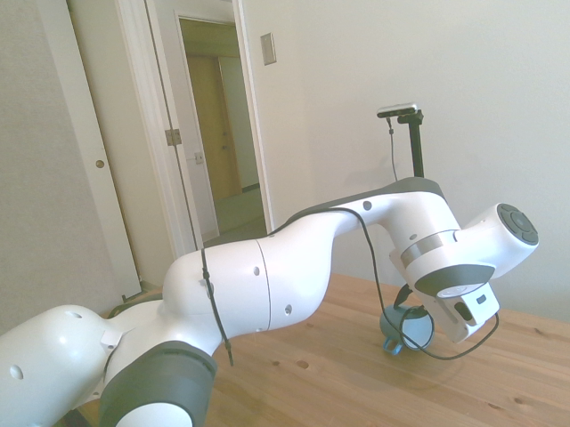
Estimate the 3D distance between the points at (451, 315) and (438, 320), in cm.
3.2
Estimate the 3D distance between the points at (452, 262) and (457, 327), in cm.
21.2
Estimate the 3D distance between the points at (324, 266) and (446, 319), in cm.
33.8
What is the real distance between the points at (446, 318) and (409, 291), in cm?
9.0
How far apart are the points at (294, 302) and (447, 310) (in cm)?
36.2
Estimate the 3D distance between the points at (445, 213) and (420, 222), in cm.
4.1
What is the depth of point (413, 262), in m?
0.478
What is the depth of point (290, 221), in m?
0.463
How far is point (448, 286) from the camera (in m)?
0.456
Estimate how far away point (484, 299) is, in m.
0.562
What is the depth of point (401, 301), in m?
0.718
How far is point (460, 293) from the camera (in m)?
0.485
